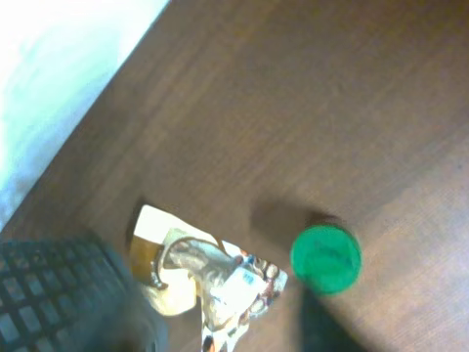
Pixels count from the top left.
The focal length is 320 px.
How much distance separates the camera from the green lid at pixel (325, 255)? Approx. 304 mm
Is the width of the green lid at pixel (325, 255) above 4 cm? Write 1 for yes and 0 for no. 1
